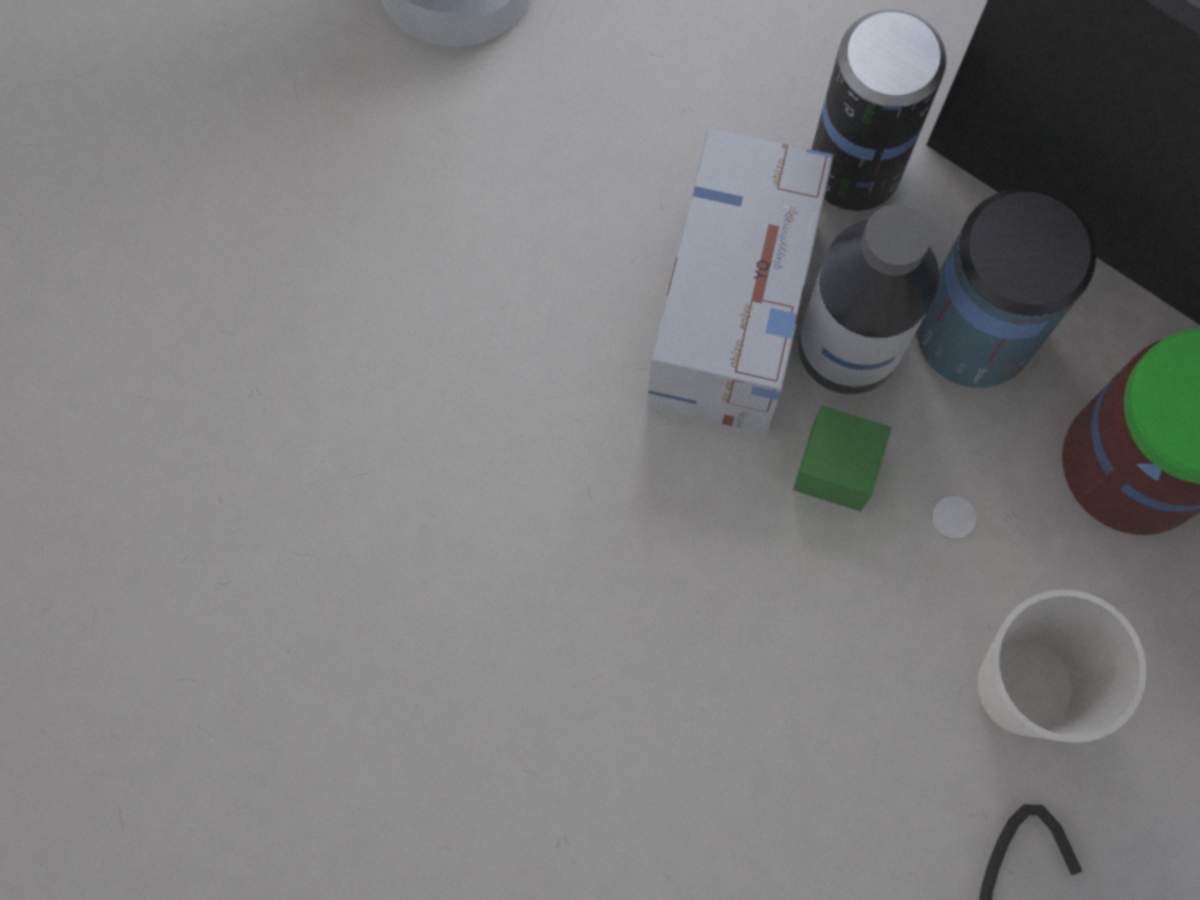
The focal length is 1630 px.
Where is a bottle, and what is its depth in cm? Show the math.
Pixel: (869, 300)
Opposite edges: (819, 273), (919, 323)
Size in the image = √((919 - 819)² + (323 - 273)²) = 112 px
Real size ≈ 5.4 cm
Depth = focal length · real size / size in the image = 1630 · 5.4 / 112 = 78.6 cm
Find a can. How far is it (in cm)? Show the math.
Pixel: (1006, 286)
Opposite edges: (951, 247), (1054, 328)
Size in the image = √((1054 - 951)² + (328 - 247)²) = 131 px
Real size ≈ 6.5 cm
Depth = focal length · real size / size in the image = 1630 · 6.5 / 131 = 80.9 cm
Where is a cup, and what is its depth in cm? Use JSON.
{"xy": [1063, 669], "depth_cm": 84.5}
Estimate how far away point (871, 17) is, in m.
0.800
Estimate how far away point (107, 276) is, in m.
0.909
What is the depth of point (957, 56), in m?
0.943
